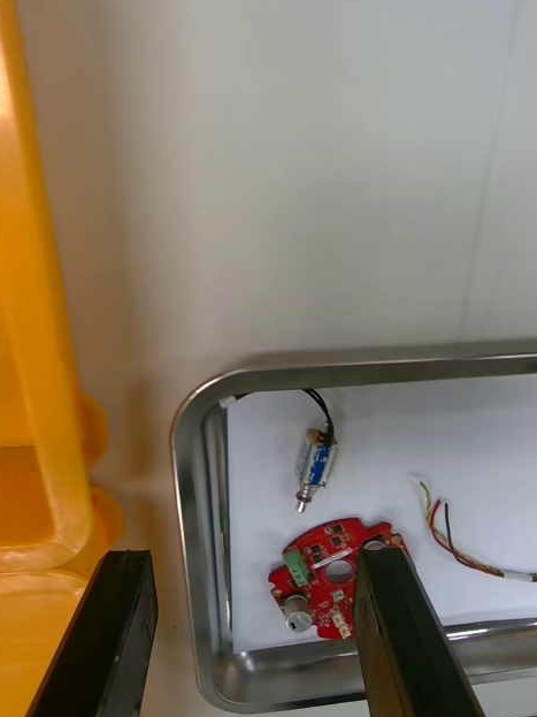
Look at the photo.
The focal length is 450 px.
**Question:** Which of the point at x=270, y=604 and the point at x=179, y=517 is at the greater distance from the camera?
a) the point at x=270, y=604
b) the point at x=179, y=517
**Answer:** a)

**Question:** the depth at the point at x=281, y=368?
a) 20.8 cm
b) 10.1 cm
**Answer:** a)

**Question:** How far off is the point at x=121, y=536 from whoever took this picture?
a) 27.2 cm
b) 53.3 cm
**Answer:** a)

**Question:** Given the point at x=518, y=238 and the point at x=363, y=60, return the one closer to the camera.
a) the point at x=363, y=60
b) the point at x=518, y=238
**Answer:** a)

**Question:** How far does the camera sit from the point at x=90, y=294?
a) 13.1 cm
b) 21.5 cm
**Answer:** b)

